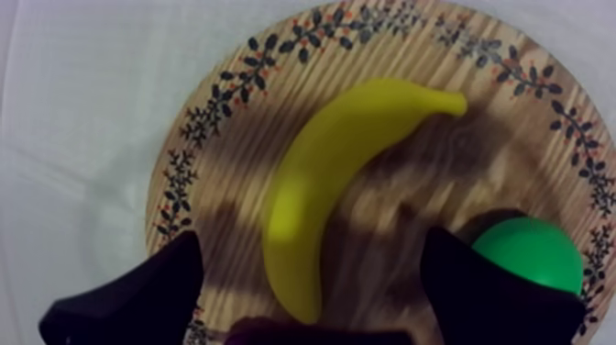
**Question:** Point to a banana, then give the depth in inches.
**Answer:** (340, 174), 6.9 inches

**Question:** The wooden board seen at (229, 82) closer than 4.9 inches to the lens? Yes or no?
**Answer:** no

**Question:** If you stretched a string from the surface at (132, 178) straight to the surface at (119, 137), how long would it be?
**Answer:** It comes to 1.2 inches.

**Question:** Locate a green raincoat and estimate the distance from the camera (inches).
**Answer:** I don't see any green raincoat in this image.

